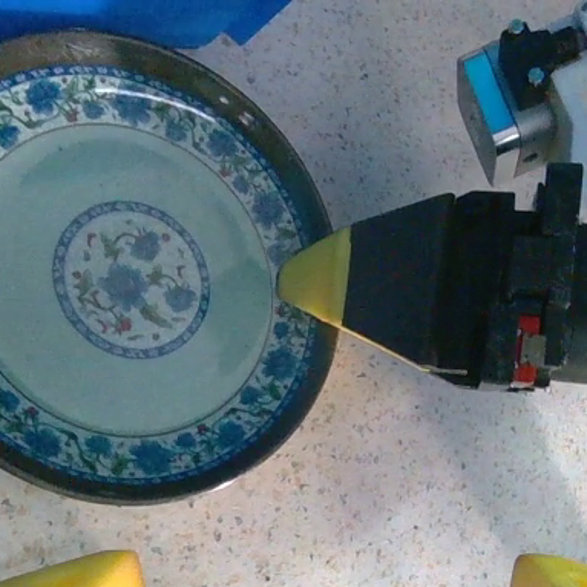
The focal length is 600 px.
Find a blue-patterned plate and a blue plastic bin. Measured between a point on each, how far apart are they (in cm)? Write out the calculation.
Blue-patterned plate: at (83, 226), depth ≈ 19.7 cm
Blue plastic bin: at (183, 23), depth ≈ 20.9 cm
Gap in the image plane ≈ 8.1 cm
Depth gap = 20.9 − 19.7 = 1.2 cm
Total distance = √(gap in the image plane² + depth gap²) = √(8.1² + 1.2²) = 8.2 cm
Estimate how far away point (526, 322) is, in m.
0.174
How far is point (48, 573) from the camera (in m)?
0.082
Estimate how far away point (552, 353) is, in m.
0.172
